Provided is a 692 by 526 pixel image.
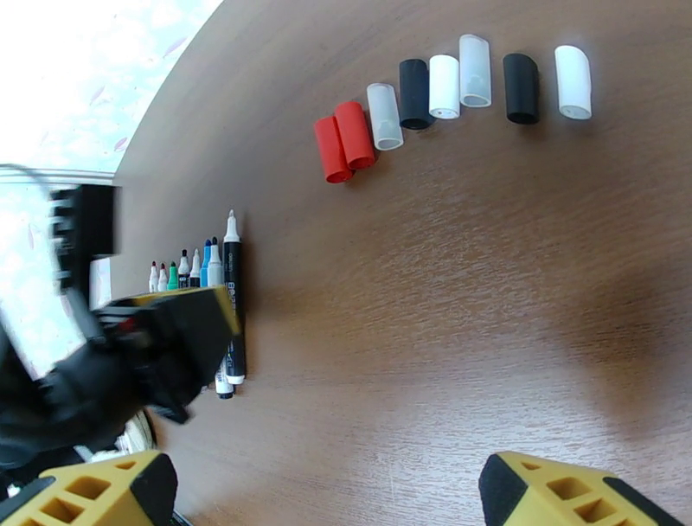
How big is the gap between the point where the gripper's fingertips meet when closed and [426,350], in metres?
0.10

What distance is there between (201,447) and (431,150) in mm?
376

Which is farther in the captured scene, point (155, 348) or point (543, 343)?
point (155, 348)

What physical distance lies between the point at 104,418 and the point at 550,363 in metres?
0.22

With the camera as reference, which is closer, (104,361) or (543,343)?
(543,343)

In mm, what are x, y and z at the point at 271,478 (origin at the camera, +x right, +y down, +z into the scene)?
(-55, 158, 271)

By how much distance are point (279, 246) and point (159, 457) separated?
184mm

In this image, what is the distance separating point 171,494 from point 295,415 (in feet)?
0.53

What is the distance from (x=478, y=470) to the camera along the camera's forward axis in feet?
0.49

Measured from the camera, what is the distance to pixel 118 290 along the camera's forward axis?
629 millimetres

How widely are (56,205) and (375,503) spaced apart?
0.27 metres

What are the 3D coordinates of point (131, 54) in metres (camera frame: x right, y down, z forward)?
(-0.337, -0.384, 0.421)

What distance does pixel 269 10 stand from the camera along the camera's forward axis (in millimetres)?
266

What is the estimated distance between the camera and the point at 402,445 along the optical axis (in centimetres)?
18.2

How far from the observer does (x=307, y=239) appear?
230 mm

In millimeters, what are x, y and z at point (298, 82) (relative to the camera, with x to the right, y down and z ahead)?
(-28, -150, 234)

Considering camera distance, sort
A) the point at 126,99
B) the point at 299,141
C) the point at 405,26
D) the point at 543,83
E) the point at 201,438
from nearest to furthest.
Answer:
the point at 543,83 < the point at 405,26 < the point at 299,141 < the point at 201,438 < the point at 126,99

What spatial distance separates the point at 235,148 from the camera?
0.960 feet

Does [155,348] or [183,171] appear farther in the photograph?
[183,171]

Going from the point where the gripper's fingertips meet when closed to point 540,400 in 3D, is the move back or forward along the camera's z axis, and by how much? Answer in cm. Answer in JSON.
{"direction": "forward", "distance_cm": 4.2}

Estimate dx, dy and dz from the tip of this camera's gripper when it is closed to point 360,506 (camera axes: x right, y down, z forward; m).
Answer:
(0.013, 0.091, 0.113)

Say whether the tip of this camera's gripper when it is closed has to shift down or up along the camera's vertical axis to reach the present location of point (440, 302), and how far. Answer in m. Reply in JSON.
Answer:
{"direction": "up", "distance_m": 0.043}

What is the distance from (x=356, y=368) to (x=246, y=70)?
0.28m

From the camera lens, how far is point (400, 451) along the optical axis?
0.18 metres

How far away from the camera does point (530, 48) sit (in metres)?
0.12

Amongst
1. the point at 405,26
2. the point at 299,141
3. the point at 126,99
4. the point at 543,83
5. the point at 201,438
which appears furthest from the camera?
the point at 126,99

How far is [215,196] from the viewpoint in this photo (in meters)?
0.32
